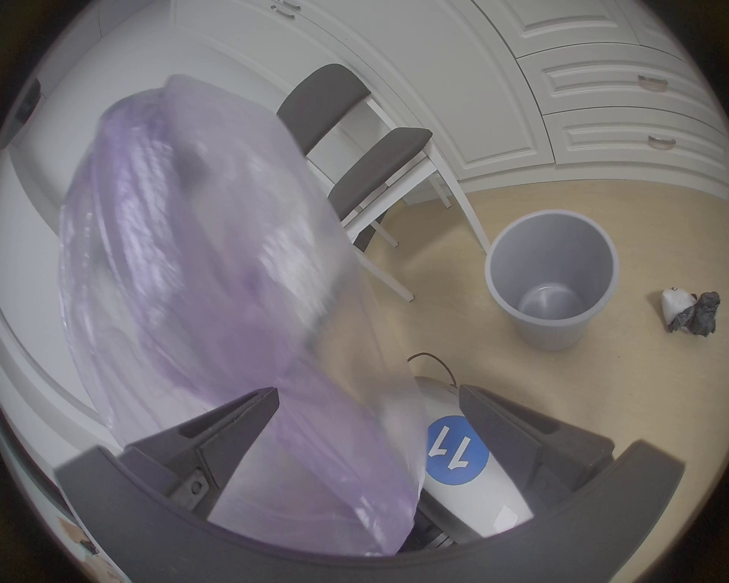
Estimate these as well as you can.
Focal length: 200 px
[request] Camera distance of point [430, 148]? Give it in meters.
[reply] About 0.374 m.
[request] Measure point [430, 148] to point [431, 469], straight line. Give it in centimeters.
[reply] About 59.3 cm.
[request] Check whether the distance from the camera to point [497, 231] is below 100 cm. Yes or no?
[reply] Yes.
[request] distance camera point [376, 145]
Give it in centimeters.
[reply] About 60.1 cm.
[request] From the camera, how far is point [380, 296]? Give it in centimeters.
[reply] About 92.0 cm.
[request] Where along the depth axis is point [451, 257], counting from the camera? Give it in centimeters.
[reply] About 71.3 cm.
